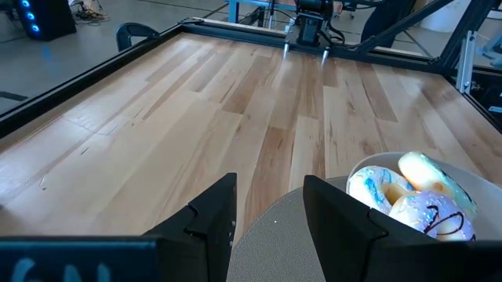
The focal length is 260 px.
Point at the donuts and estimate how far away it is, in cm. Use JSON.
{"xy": [412, 194], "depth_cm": 21.0}
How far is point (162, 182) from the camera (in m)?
0.288
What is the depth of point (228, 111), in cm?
42.0
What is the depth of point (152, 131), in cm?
36.0
